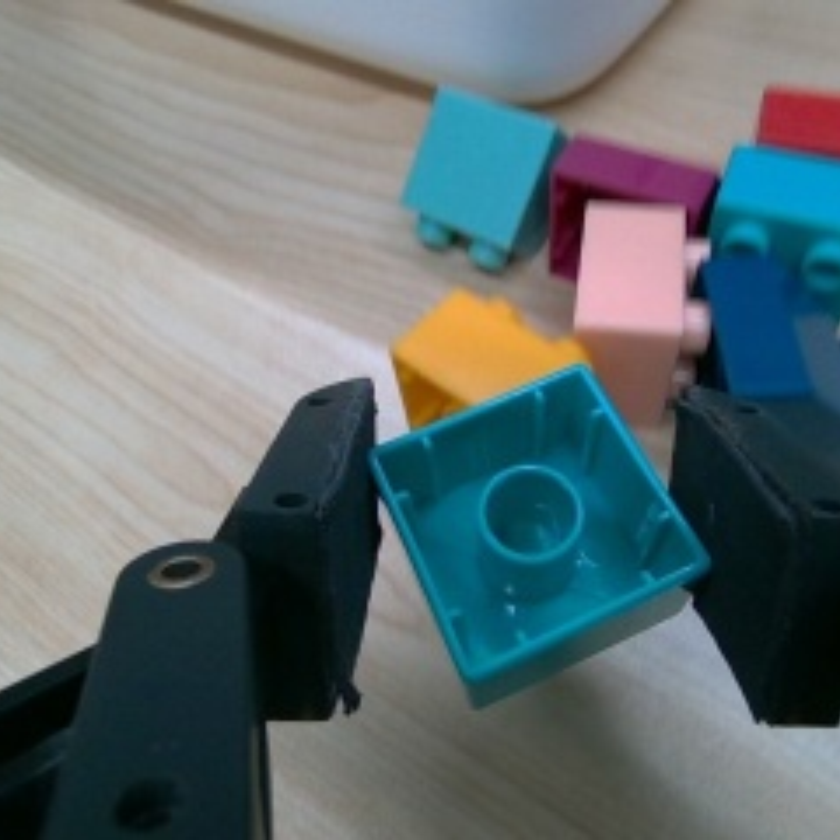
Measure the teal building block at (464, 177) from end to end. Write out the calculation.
Physical size ≈ 3.3 cm
Edges: (414, 160), (547, 205)
Size in pixels = √((547 − 414)² + (205 − 160)²) = 140 px
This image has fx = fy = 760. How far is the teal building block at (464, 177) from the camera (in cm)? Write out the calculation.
Depth = focal length × physical size ÷ size in pixels = 760 × 3.3 ÷ 140 = 17.9 cm
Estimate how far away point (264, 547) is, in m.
0.076
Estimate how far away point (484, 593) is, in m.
0.096
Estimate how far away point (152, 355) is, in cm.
18.1
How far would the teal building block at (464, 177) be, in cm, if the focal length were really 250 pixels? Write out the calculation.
Depth = focal length × physical size ÷ size in pixels = 250 × 3.3 ÷ 140 = 5.9 cm
